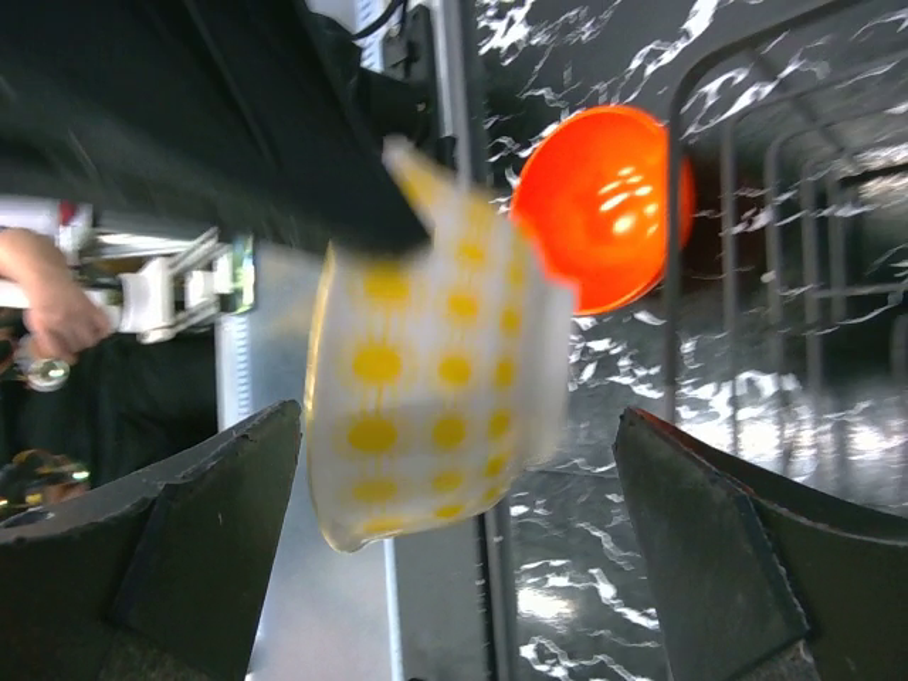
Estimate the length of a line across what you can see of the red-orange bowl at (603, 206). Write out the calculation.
True size: about 11.3 cm
Edges: (587, 314), (590, 108)
Size in pixels = sqrt((590 - 587)^2 + (314 - 108)^2) = 206 px
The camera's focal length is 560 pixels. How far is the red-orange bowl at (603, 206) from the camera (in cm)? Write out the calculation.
Depth = focal length * true size / size in pixels = 560 * 11.3 / 206 = 30.7 cm
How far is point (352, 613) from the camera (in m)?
0.590
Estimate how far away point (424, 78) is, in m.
0.484
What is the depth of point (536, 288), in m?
0.130
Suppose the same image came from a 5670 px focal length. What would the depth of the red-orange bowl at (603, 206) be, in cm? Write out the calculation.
Depth = focal length * true size / size in pixels = 5670 * 11.3 / 206 = 311.0 cm
